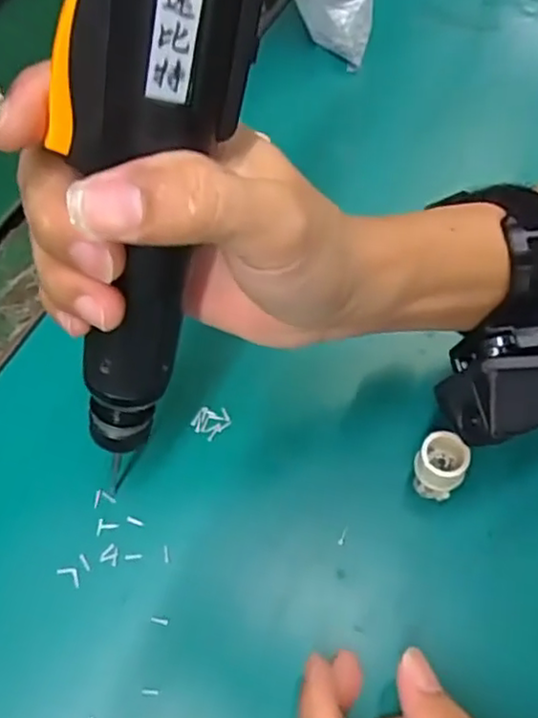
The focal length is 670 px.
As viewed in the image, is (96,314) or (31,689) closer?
(96,314)

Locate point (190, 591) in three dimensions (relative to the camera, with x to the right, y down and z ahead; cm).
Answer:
(-3.4, 9.8, 28.6)

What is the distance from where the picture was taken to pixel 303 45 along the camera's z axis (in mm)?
466

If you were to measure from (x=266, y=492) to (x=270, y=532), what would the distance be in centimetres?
1.8

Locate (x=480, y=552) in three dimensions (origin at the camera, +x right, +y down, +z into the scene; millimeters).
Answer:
(90, 82, 294)

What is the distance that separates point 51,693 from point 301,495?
13.0 cm

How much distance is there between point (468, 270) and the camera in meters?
0.24

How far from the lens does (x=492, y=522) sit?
0.30 m

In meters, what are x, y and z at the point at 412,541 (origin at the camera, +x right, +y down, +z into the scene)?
(0.062, 0.079, 0.297)

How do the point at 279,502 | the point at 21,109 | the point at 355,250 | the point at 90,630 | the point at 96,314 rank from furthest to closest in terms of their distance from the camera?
the point at 279,502 → the point at 90,630 → the point at 355,250 → the point at 96,314 → the point at 21,109

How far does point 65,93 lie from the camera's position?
0.17 m

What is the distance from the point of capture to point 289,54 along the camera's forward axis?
1.549ft

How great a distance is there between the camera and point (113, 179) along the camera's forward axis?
0.16 meters

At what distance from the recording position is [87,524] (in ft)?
0.97

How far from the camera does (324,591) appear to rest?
289 millimetres

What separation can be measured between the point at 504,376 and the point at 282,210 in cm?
11.5

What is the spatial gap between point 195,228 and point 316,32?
0.34 metres

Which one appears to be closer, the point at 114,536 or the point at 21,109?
the point at 21,109

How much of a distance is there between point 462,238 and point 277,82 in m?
0.31

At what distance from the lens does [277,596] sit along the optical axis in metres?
0.29

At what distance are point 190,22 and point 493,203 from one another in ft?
0.47

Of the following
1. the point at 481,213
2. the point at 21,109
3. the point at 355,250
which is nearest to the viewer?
the point at 21,109

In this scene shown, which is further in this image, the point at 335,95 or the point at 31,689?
the point at 335,95
